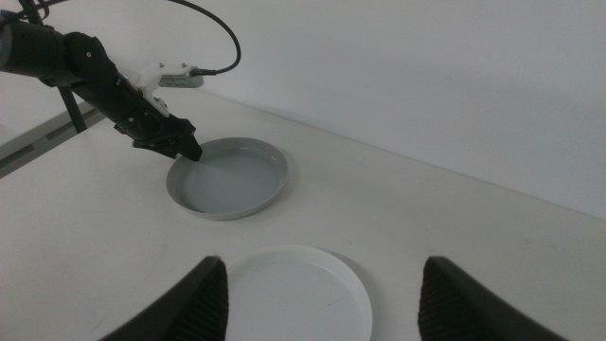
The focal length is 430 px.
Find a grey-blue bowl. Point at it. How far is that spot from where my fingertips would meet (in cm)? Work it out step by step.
Where the fingertips would meet: pixel (327, 283), depth ≈ 11.9 cm
Grey-blue bowl: pixel (227, 178), depth ≈ 65.6 cm
Ahead = object depth - fingertip depth = 65.6 - 11.9 = 53.7 cm
Right of the fingertips ≈ -12.2 cm
Down from the fingertips ≈ -1.8 cm
Total distance = √(ahead² + right² + down²) = √(53.7² + (-12.2)² + (-1.8)²) = 55.1 cm
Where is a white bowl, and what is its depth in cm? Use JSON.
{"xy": [294, 294], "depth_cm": 51.2}
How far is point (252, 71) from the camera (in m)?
0.809
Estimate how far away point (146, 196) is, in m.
0.641
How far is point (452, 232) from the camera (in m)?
0.576
